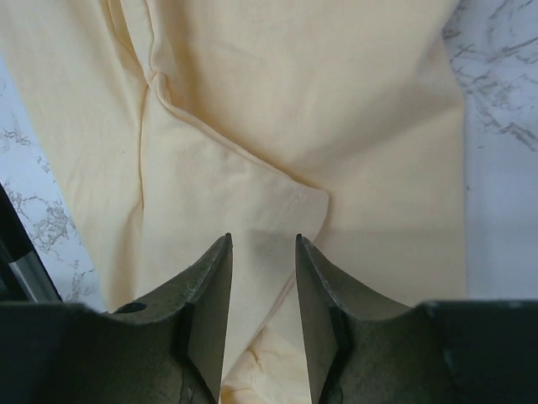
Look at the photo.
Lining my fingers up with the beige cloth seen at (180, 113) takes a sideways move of 1.6 inches left.
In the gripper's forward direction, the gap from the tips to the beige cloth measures 2.1 inches.
